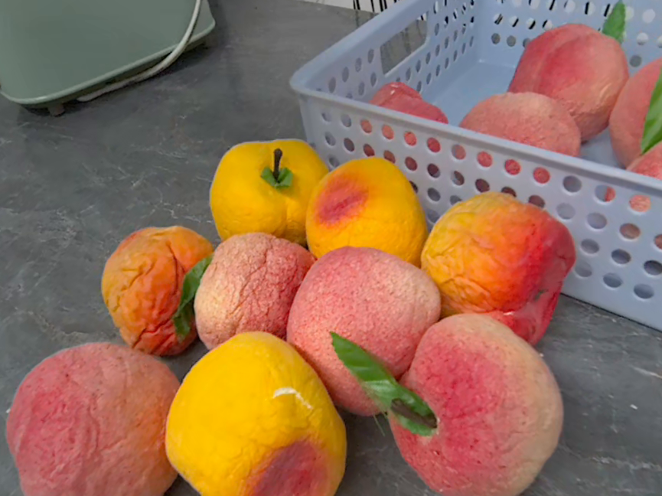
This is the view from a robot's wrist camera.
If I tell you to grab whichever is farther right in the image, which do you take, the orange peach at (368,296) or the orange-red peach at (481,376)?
the orange-red peach
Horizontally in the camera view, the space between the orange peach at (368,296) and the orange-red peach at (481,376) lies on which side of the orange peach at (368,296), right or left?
right
